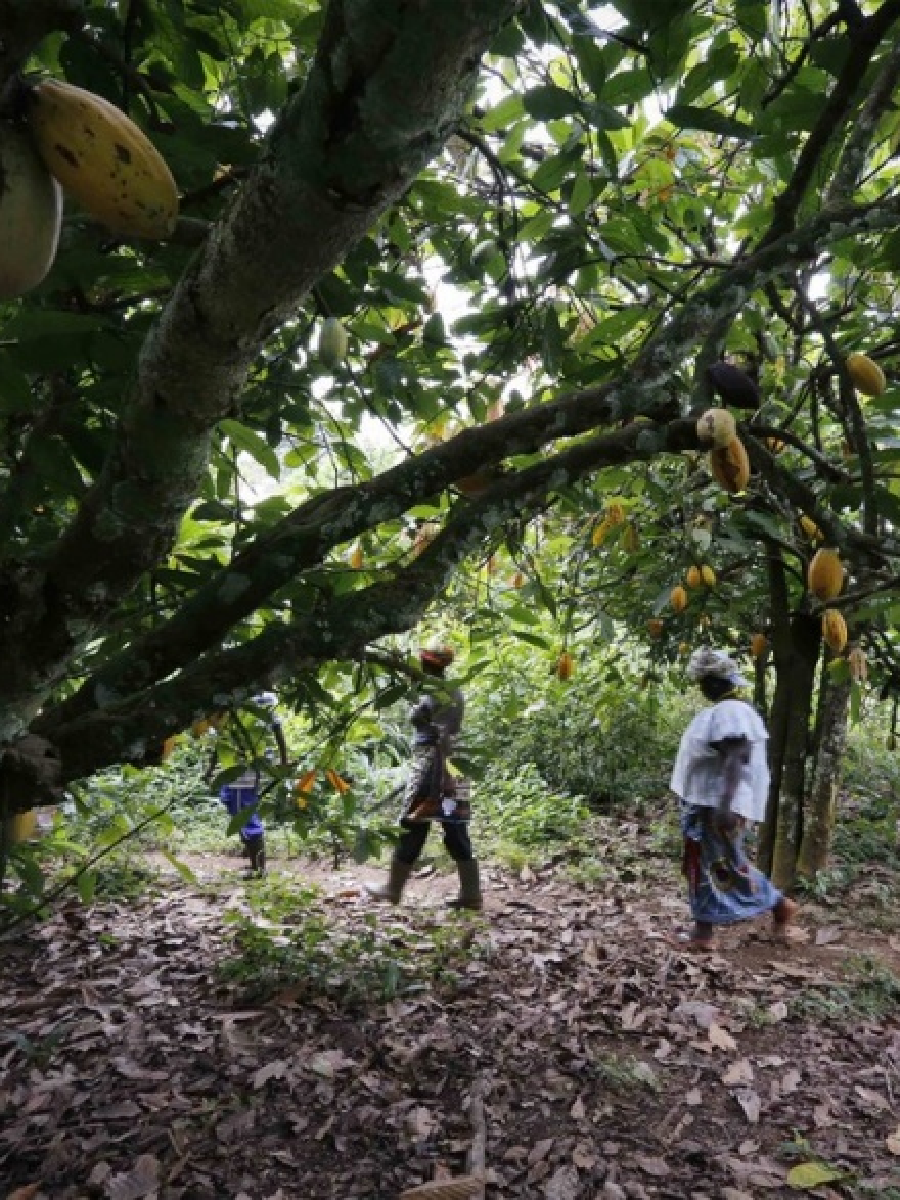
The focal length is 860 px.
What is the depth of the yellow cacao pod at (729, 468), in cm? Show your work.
Endpoints: (731, 438), (731, 493)
True size: about 10.1 cm
Size in pixels = 493 - 438 = 55 px
Depth = focal length * true size / size in pixels = 860 * 10.1 / 55 = 157.9 cm
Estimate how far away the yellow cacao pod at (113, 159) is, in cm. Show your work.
Endpoints: (41, 79), (162, 239)
True size: about 15.4 cm
Size in pixels = sqrt((162 - 41)^2 + (239 - 79)^2) = 201 px
Depth = focal length * true size / size in pixels = 860 * 15.4 / 201 = 65.9 cm
